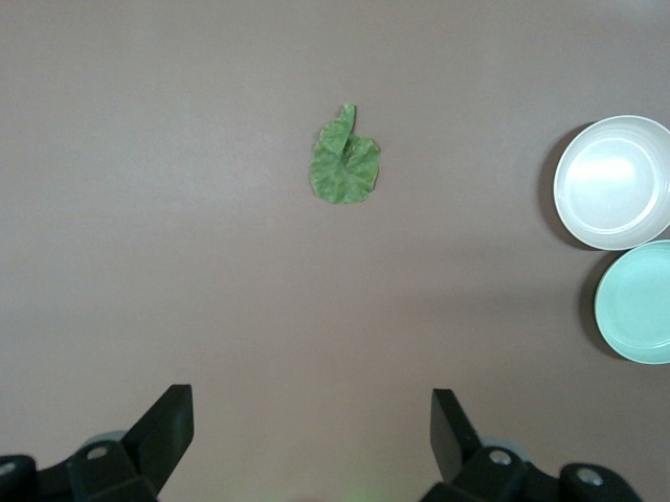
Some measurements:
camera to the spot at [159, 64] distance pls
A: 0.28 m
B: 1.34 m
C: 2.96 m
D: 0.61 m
D
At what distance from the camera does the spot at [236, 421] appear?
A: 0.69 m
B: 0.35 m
A
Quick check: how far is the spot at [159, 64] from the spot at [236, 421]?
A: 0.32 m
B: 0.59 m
B
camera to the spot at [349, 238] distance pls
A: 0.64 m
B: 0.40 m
A
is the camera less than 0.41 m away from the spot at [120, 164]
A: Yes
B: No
B
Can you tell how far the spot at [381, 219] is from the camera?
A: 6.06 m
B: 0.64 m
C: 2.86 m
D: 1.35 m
B
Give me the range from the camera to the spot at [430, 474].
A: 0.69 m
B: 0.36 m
A
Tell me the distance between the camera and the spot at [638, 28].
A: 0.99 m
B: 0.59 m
B
